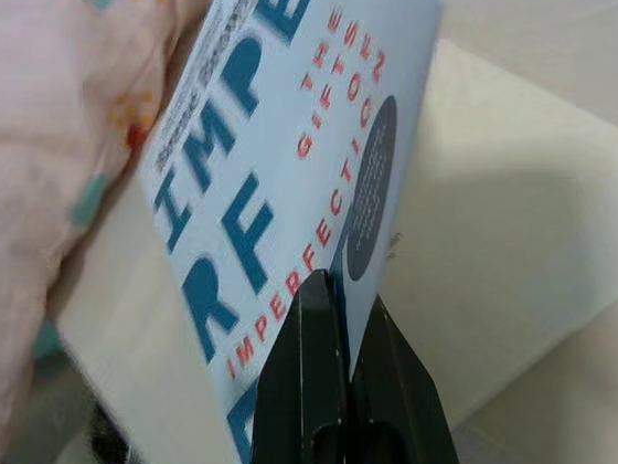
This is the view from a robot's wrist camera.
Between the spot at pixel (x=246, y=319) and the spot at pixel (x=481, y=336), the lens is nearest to the spot at pixel (x=481, y=336).
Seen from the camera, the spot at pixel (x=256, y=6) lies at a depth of 17 cm.
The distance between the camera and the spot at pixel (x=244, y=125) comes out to 16 cm.
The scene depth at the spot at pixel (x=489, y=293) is 11 cm.
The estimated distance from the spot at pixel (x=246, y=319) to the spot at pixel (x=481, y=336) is 7 cm.
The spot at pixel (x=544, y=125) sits 12 cm from the camera.
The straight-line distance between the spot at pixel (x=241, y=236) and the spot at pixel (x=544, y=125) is 10 cm.
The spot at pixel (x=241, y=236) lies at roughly 15 cm from the camera.
